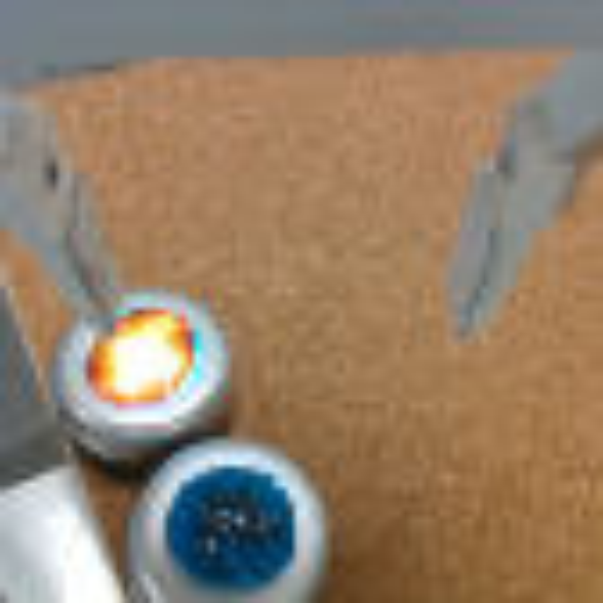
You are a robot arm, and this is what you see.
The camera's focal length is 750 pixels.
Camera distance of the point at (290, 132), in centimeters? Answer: Roughly 42.0cm.
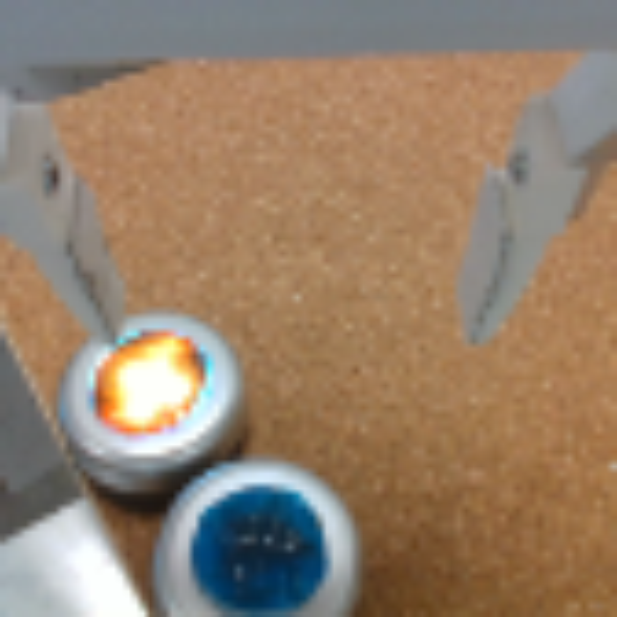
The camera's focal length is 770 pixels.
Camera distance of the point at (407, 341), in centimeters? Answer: Roughly 34.1cm.
